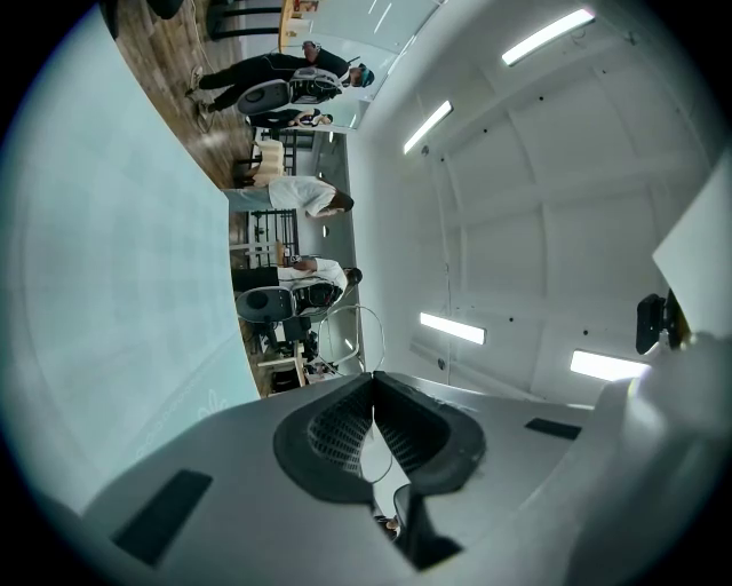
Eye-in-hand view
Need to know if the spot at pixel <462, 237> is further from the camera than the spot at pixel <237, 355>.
Yep
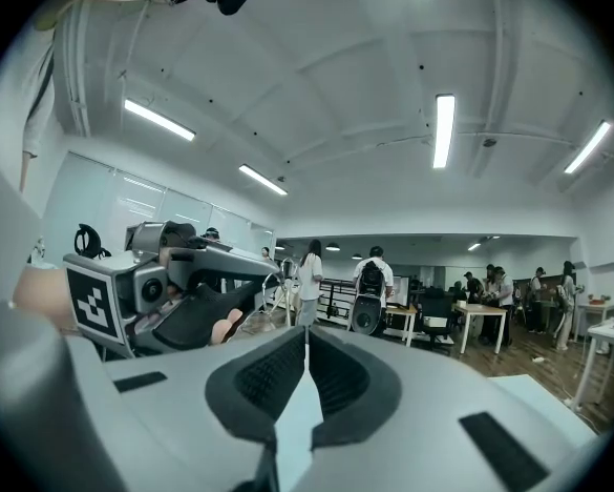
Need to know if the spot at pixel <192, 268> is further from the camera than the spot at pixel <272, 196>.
Nope
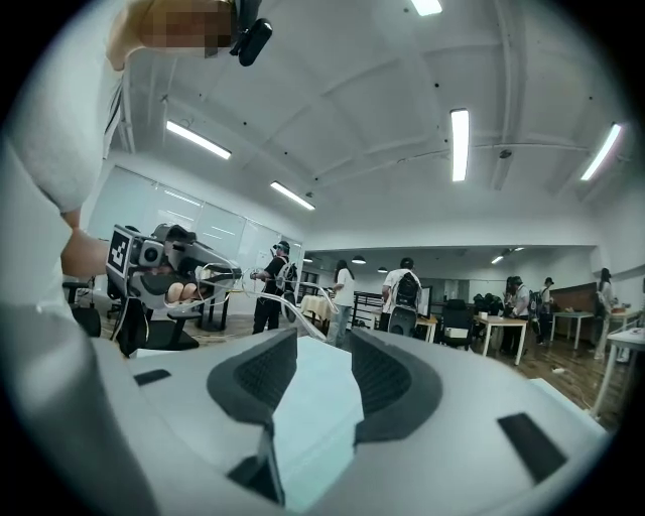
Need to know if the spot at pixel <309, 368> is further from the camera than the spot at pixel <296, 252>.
Nope
